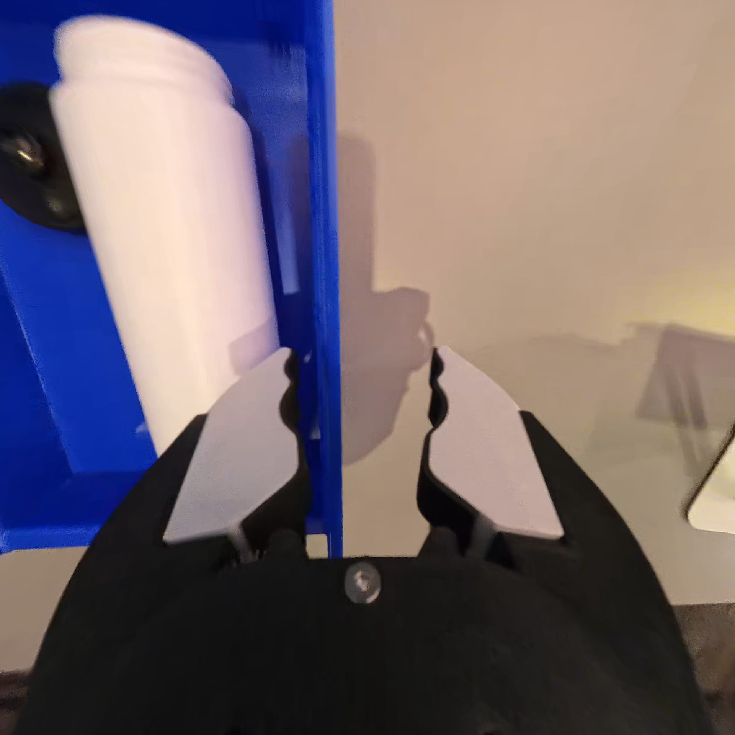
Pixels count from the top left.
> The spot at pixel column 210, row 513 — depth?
around 65 mm
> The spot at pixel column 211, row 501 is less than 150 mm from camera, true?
yes
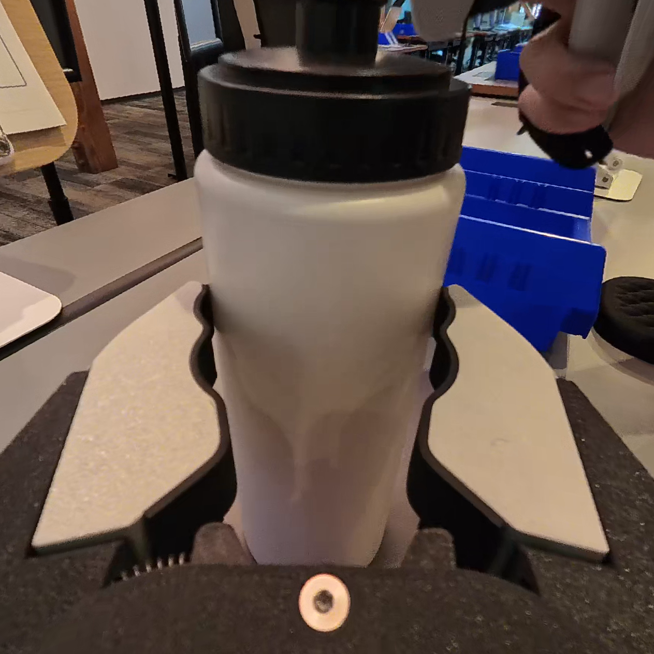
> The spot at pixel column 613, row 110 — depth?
around 174 mm
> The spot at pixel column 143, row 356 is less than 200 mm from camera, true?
yes
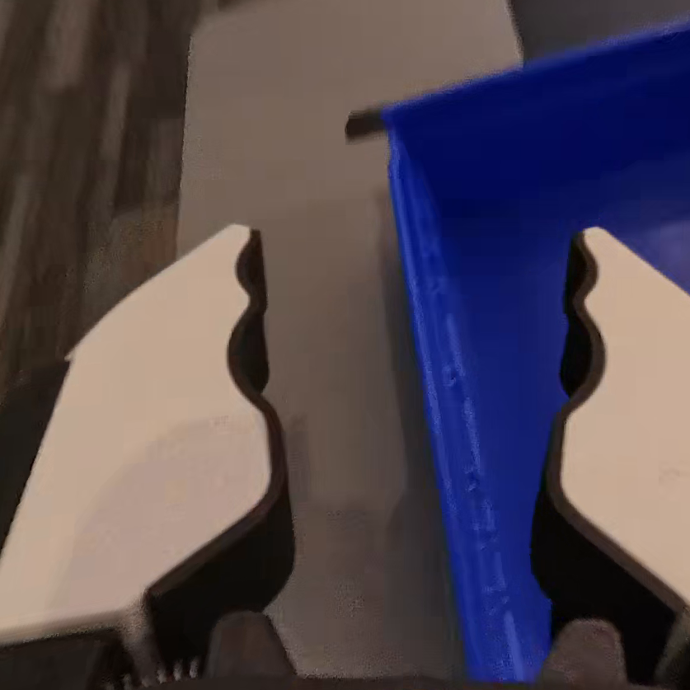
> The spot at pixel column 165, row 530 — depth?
around 74 mm
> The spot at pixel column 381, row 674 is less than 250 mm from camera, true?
no
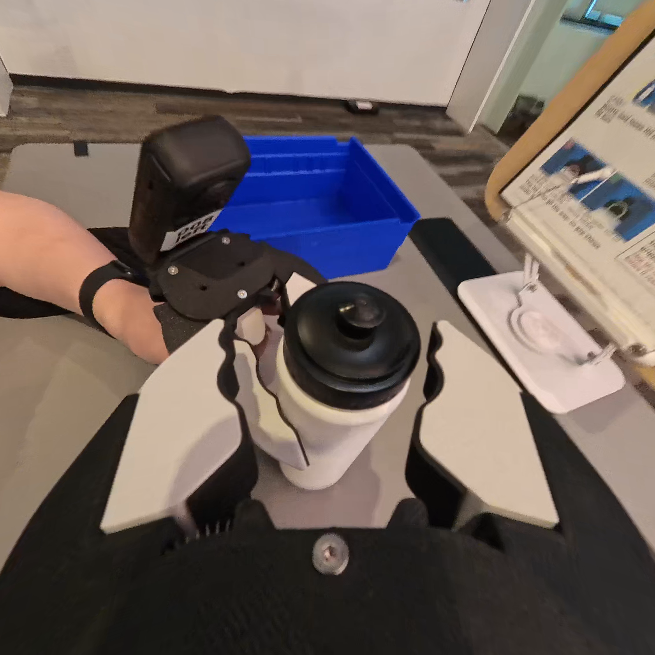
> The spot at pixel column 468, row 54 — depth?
around 2804 mm
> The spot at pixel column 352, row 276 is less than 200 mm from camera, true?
no
